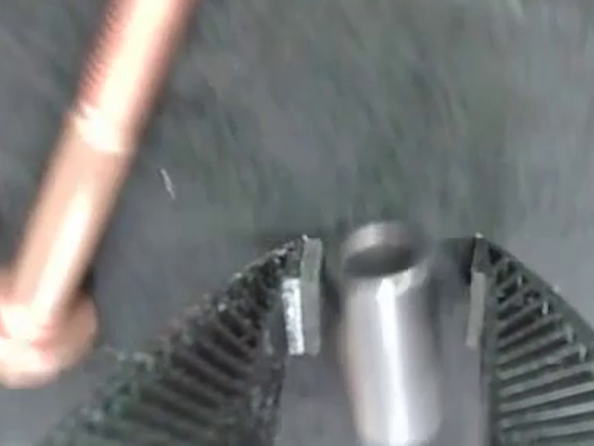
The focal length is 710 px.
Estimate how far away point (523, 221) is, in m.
0.124
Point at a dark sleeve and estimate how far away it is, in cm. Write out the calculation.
Pixel: (385, 342)
Endpoints: (339, 343), (433, 336)
Size in the image = sqrt((433 - 339)**2 + (343 - 336)**2) = 94 px
Actual size ~ 1.6 cm
Depth = focal length * actual size / size in the image = 710 * 1.6 / 94 = 12.1 cm
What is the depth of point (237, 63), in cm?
11.3
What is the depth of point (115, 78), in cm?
11.2
